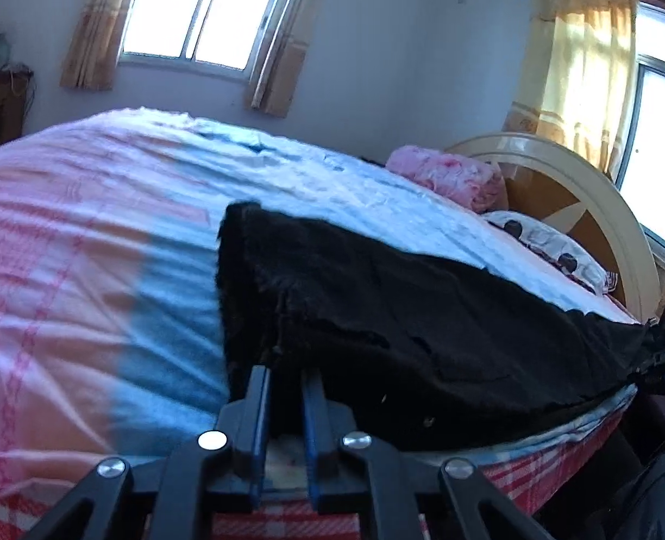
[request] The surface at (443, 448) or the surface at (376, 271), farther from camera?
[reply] the surface at (376, 271)
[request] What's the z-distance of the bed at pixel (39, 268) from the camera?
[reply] 13.4 centimetres
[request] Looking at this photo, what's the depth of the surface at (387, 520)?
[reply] 4.9 centimetres
